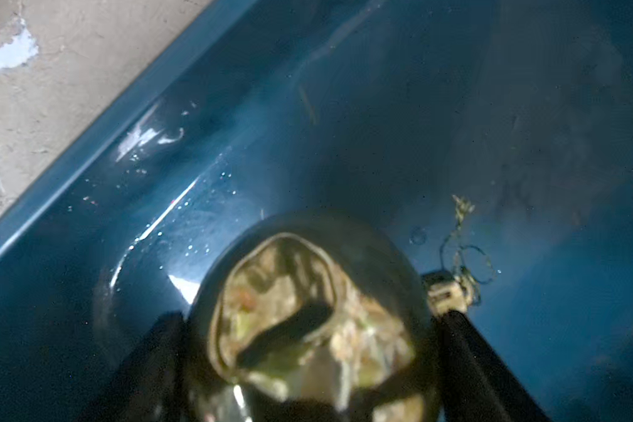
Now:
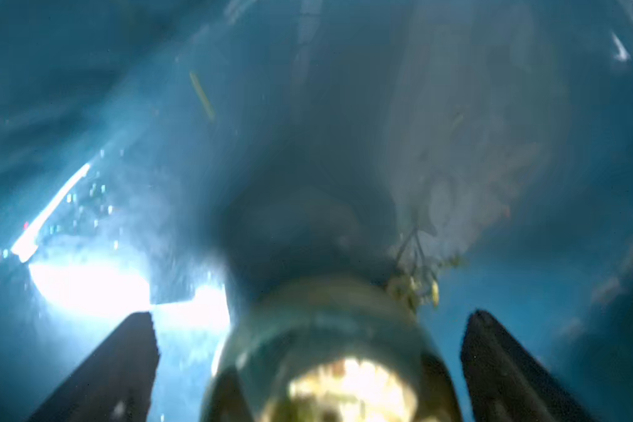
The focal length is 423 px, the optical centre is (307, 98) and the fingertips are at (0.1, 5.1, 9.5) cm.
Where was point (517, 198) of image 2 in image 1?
[590, 208]
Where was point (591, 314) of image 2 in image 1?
out of view
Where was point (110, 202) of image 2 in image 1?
[234, 186]
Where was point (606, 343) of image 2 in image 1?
out of view
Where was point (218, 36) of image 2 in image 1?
[323, 57]
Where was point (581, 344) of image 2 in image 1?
out of view
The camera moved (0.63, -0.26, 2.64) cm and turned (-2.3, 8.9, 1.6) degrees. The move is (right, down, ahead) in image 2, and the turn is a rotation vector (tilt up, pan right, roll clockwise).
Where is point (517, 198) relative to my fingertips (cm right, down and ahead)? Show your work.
In image 1: (590, 208)
Lens distortion: small
Without the rotation = (590, 208) rotated by (2.3, -8.9, -1.6) degrees = (504, 175)
Disparity in y = 175 - 198 = -23 px
Pixels from centre = 175 - 98 = 77 px
Depth = (focal length * move down - pixels from centre * move ahead) / disparity = (423 * (-0.26) - 77 * 2.64) / (-23) = (-109.98 - 203.28) / (-23) = -313.26 / (-23) = 13.6 cm
Right of the camera ≈ 6.8 cm
Down from the camera ≈ 3.0 cm
Offset = (right, down, depth) - fingertips = (6.8, 3.0, 13.6) - (0.1, 5.1, 9.5) = (6.7, -2.1, 4.1) cm
If I closed now, would that point be between the fingertips? no
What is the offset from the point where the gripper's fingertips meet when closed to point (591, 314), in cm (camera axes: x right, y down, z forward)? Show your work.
In image 1: out of view, so can't triangulate
Estimated depth ≈ 12.7 cm
Right of the camera ≈ 8.6 cm
Down from the camera ≈ 6.1 cm
Offset = (right, down, depth) - fingertips = (8.6, 6.1, 12.7) - (0.1, 5.1, 9.5) = (8.5, 1.0, 3.2) cm
If I closed now, would that point be between the fingertips? no
